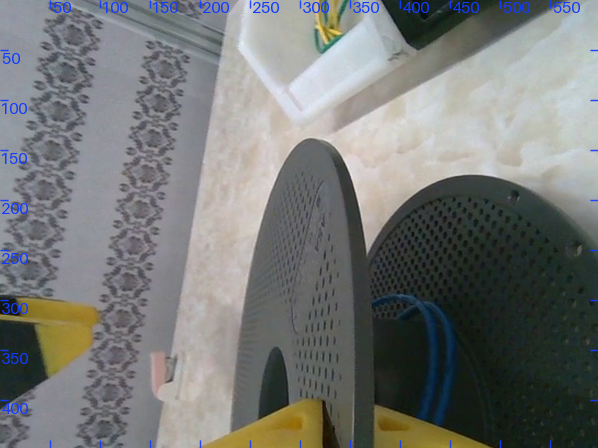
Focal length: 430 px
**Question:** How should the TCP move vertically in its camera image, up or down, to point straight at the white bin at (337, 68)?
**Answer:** up

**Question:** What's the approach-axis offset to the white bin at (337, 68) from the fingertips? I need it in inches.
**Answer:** 8.0

